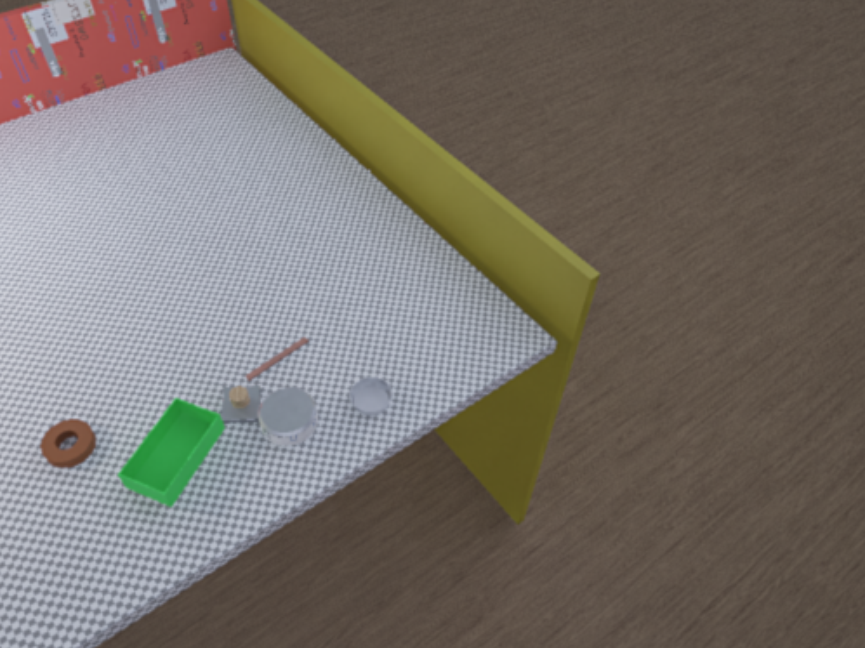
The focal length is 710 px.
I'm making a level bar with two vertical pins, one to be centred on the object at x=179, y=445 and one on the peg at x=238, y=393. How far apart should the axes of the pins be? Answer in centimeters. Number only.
12.2

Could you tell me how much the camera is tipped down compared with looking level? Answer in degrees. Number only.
50

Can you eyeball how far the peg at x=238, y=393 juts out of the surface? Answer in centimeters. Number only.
2.0

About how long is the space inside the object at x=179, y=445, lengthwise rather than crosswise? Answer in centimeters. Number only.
13.2

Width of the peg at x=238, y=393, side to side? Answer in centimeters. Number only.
2.8

